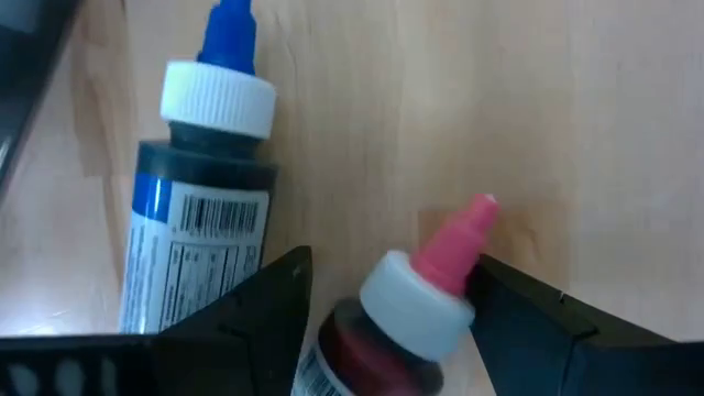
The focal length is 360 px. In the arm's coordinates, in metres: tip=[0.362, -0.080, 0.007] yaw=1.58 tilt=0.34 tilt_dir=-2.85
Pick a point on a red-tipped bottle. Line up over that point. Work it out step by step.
Red-tipped bottle: at (407, 314)
Spot straight below the gripper: (387, 263)
Offset right in the image ≈ 0.005 m
Offset up in the image ≈ -0.006 m
Image right, in the arm's axes = (cos(yaw), sin(yaw)) = (cos(1.58), sin(1.58)) = (-0.009, 1.000)
Image up, in the arm's axes = (-sin(yaw), cos(yaw)) = (-1.000, -0.009)
Move = offset right × image right + offset up × image up = 0.005 × (-0.009, 1.000) + (-0.006) × (-1.000, -0.009) = (0.006, 0.005) m
Target = tip + move = (0.362, -0.080) + (0.006, 0.005) = (0.368, -0.075) m
Length of the move = √(0.006² + 0.005²) = 0.008 m
Lined up to begin with (within 0.02 m)? 0.008 < 0.02, so yes
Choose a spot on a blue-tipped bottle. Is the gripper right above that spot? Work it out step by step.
Blue-tipped bottle: at (204, 209)
Spot straight below the gripper: (387, 263)
Offset right in the image ≈ -0.041 m
Offset up in the image ≈ 0.018 m
Image right, in the arm's axes = (cos(yaw), sin(yaw)) = (cos(1.58), sin(1.58)) = (-0.009, 1.000)
Image up, in the arm's axes = (-sin(yaw), cos(yaw)) = (-1.000, -0.009)
Move = offset right × image right + offset up × image up = -0.041 × (-0.009, 1.000) + 0.018 × (-1.000, -0.009) = (-0.018, -0.041) m
Target = tip + move = (0.362, -0.080) + (-0.018, -0.041) = (0.344, -0.121) m
Length of the move = √((-0.018)² + (-0.041)²) = 0.045 m
Lined up (within 0.02 m)? 0.045 ≥ 0.02, so no
